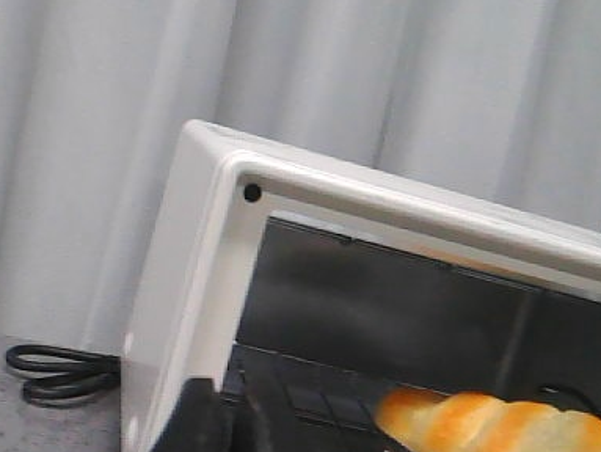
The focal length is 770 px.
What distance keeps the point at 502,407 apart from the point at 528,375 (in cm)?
19.0

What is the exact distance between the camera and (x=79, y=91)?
596 mm

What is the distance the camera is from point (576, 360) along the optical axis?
1.736 feet

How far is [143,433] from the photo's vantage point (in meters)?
0.360

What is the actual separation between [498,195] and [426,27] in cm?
14.9

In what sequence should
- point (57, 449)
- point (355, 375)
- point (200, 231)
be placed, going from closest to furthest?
point (200, 231), point (57, 449), point (355, 375)

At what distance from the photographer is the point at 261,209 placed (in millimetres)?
338

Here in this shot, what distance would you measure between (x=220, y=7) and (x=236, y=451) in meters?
0.542

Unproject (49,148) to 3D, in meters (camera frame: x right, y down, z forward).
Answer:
(-0.200, -0.062, 0.601)

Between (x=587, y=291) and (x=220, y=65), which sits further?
(x=220, y=65)

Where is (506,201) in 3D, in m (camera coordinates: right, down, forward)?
(0.171, -0.021, 0.667)

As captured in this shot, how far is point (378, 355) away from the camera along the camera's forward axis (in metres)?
0.586

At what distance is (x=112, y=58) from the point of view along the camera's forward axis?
598mm

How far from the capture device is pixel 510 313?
0.589 meters

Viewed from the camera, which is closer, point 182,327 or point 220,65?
point 182,327

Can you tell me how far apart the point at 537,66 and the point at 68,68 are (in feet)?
1.223

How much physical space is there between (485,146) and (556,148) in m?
0.097

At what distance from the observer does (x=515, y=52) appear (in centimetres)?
63.4

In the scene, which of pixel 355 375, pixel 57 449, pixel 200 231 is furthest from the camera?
pixel 355 375

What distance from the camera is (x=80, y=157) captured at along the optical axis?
1.990ft

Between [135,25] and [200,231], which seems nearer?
[200,231]

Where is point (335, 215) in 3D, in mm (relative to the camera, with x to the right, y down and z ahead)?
(15, -4, 338)

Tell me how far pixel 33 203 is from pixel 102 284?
0.283 ft
